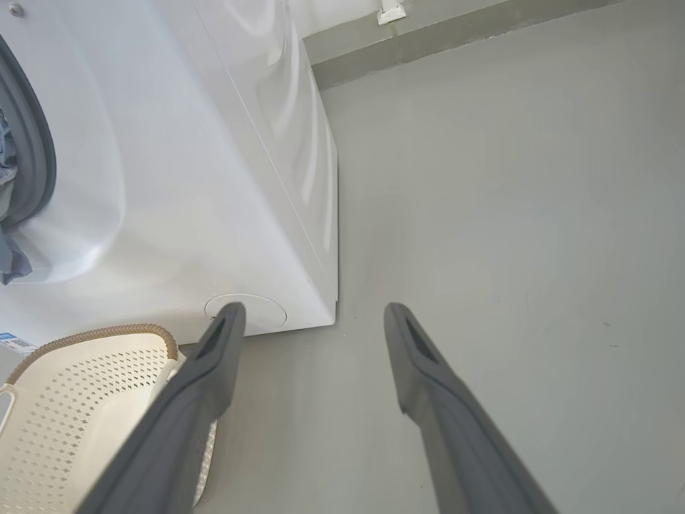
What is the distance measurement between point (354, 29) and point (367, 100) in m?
0.243

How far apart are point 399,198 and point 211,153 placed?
1.310ft

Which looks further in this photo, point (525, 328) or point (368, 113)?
point (368, 113)

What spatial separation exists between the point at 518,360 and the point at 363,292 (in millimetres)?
206

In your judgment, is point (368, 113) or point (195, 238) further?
point (368, 113)

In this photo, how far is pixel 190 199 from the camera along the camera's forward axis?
0.978ft

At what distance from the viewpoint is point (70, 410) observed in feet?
1.543

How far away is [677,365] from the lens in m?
0.372

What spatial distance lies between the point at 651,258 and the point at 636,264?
0.019 m

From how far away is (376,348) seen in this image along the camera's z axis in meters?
0.460

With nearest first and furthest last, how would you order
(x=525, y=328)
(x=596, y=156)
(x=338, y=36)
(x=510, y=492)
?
(x=510, y=492) → (x=525, y=328) → (x=596, y=156) → (x=338, y=36)

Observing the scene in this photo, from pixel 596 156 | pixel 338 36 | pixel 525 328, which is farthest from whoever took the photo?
pixel 338 36

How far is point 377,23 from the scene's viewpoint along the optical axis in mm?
880

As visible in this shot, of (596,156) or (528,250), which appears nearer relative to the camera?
(528,250)

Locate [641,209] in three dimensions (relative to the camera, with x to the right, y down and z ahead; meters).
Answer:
(0.388, -0.062, 0.482)

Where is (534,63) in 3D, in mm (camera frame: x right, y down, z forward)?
(384, -388, 724)

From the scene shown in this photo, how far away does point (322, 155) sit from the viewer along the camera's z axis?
1.823 feet

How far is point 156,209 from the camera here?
304 mm

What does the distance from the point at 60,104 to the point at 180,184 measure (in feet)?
0.348

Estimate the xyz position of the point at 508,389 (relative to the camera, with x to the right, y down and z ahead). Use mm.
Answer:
(179, 144, 397)

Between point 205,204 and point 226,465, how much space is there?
1.074ft

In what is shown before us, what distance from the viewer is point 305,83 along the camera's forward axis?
0.505m

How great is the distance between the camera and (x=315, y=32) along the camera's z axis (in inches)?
37.92
